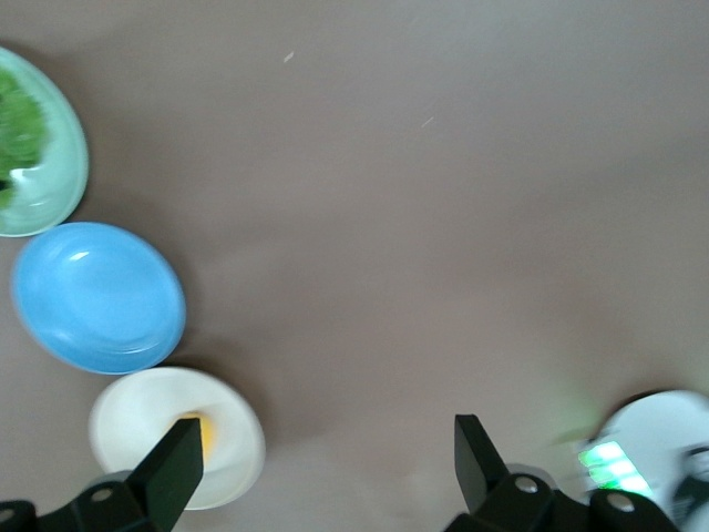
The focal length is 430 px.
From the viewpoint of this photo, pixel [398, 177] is 481 mm away.
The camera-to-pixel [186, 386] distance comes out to 560 mm.
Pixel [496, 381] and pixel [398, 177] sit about 303 mm from each other.
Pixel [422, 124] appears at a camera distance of 461 mm.
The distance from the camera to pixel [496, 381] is 570 mm.
